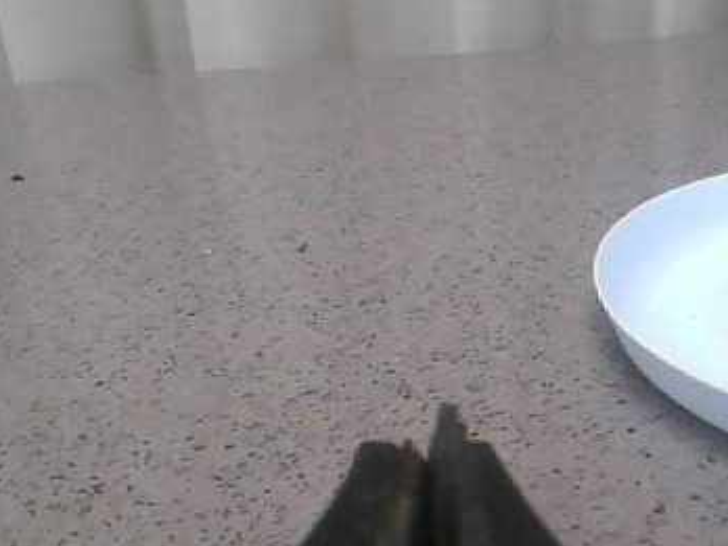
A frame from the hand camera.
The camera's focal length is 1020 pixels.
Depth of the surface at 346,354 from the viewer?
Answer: roughly 32.2 cm
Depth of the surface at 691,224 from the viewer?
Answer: roughly 35.4 cm
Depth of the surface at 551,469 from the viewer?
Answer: roughly 25.5 cm
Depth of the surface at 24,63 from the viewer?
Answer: roughly 72.4 cm
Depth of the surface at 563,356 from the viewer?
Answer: roughly 30.5 cm
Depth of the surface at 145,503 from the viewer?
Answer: roughly 26.4 cm
